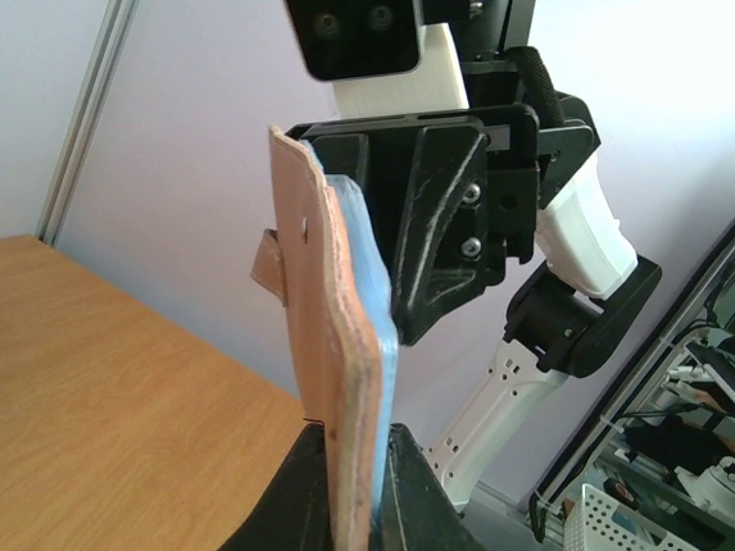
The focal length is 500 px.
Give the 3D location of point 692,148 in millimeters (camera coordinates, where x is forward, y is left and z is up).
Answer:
(707, -452, 178)

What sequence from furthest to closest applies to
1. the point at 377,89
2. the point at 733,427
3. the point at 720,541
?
the point at 720,541 → the point at 733,427 → the point at 377,89

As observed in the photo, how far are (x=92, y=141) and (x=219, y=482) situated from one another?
2.084 feet

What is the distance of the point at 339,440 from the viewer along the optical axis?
6.9 centimetres

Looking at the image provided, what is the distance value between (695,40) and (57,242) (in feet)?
3.563

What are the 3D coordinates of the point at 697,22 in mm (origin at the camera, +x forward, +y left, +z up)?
(673, -437, 336)

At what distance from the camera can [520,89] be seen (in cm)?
27.0

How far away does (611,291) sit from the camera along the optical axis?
1.476 ft

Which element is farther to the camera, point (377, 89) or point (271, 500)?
point (377, 89)

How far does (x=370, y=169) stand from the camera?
18.0 cm

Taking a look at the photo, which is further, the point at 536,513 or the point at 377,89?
the point at 536,513

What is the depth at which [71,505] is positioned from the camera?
490 mm

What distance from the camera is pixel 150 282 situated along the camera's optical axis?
0.904 metres

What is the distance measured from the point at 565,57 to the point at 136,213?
74.0cm

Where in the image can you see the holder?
(325, 315)

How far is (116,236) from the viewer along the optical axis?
35.42 inches

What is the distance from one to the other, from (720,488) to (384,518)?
151.3cm

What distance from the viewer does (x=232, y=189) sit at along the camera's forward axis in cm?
84.3
